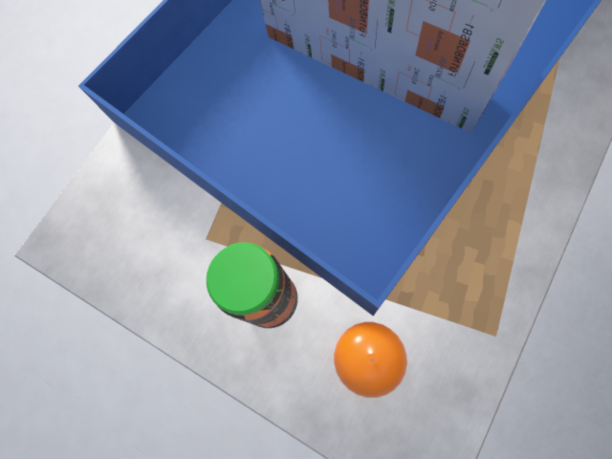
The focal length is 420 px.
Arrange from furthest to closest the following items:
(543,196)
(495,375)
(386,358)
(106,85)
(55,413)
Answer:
(55,413) > (106,85) > (543,196) > (495,375) > (386,358)

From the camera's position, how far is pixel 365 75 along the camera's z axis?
0.498 m

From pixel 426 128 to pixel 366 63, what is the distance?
0.102 m

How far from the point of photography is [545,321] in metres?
1.145

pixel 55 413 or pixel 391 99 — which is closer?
pixel 391 99

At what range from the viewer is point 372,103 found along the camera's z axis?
50.4cm

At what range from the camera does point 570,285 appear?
1.166 m

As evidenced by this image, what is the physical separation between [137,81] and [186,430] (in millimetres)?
972

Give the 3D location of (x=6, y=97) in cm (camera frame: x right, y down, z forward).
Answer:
(-110.1, -48.6, 154.2)

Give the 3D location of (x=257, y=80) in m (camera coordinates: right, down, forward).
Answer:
(-0.061, -0.187, 0.529)

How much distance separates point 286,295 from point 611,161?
1.321 metres

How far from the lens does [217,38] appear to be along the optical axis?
1.817 ft

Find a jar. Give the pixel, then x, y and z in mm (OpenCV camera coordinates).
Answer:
(251,286), at (-41, 43, 320)

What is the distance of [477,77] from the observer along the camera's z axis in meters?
0.402

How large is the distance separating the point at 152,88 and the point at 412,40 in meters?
0.329

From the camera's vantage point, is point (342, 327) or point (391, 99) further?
point (391, 99)

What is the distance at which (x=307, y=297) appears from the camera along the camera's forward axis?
446 mm

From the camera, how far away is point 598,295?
115.2cm
